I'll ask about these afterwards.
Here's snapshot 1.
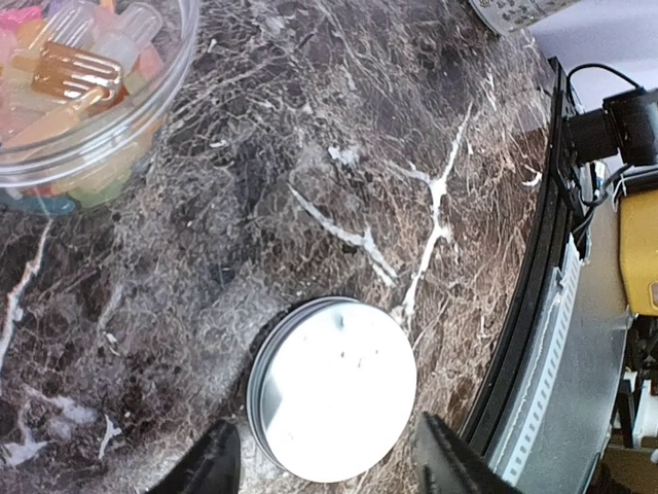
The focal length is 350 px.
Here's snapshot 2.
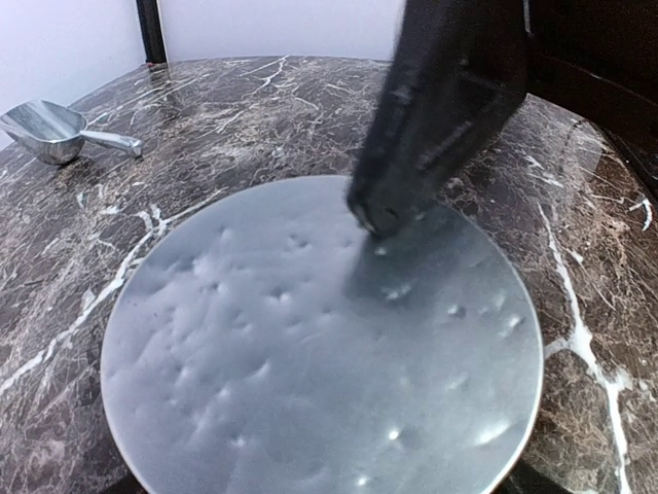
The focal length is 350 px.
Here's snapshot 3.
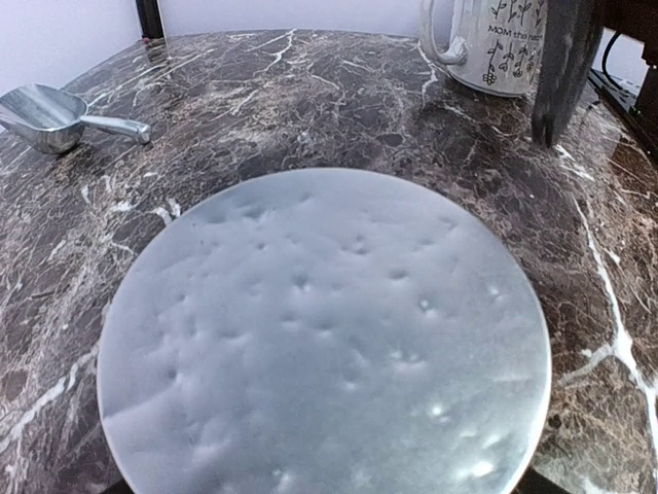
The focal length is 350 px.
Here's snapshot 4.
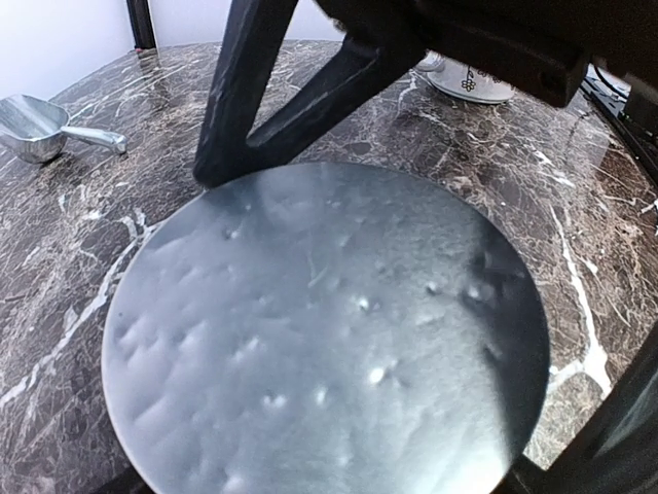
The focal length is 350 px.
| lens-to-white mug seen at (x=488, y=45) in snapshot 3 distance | 23.8 cm. |
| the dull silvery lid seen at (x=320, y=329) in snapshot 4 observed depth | 5.6 cm. |
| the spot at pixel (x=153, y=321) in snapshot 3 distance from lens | 5.7 cm. |
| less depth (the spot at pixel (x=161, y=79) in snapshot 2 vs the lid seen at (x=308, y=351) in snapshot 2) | The lid seen at (x=308, y=351) in snapshot 2. |
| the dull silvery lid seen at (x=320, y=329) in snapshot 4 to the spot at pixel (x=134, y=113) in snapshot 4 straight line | 31.8 cm. |
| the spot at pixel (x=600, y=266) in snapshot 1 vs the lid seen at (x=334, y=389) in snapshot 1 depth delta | 26.2 cm. |
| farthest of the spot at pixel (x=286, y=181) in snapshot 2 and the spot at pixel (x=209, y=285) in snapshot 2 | The spot at pixel (x=286, y=181) in snapshot 2. |
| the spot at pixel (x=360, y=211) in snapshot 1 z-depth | 17.0 cm. |
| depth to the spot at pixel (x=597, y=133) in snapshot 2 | 28.4 cm. |
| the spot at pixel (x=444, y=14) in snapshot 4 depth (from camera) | 7.7 cm. |
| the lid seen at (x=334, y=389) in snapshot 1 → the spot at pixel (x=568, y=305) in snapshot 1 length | 30.5 cm. |
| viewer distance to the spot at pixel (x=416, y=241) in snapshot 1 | 18.9 cm. |
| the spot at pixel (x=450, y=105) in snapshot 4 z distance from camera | 26.7 cm. |
